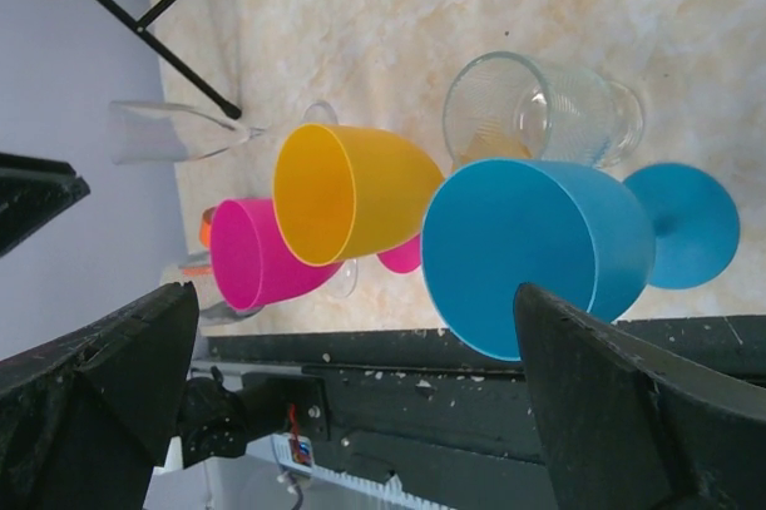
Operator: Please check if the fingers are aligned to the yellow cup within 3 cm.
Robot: No.
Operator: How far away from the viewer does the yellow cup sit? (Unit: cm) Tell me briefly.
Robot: About 28.1 cm.
